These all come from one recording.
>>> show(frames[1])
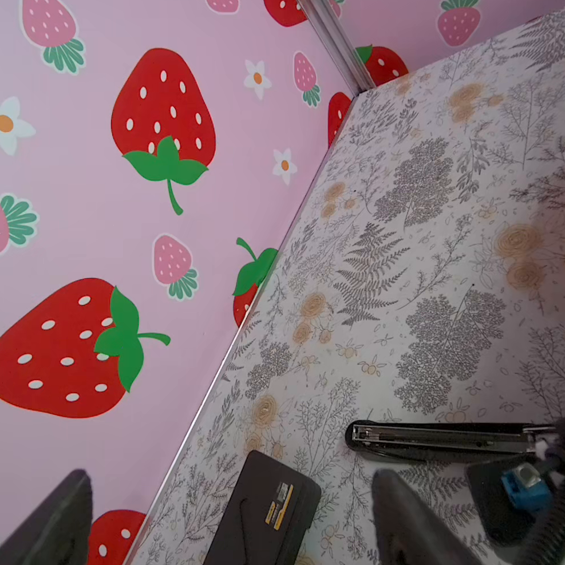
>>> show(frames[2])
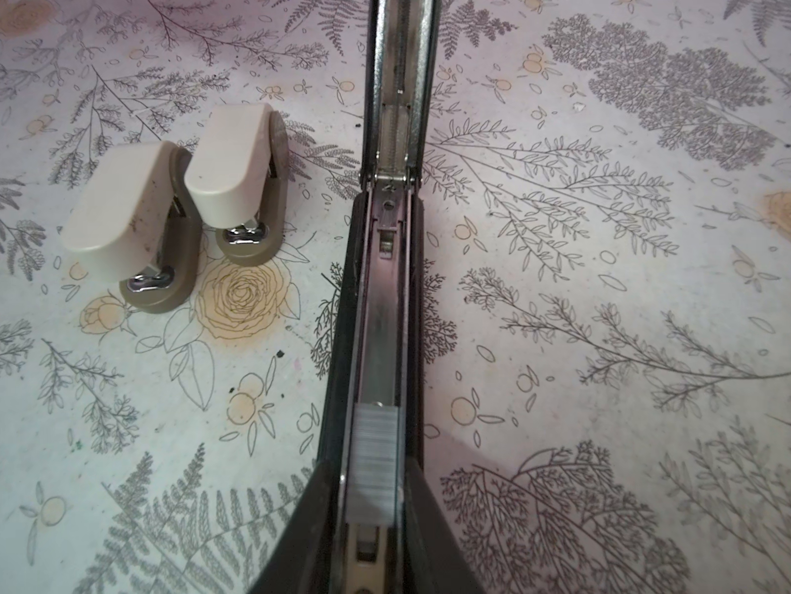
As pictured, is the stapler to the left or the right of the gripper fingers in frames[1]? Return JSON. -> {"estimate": "right"}
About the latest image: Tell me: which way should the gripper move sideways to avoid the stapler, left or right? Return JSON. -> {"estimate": "right"}
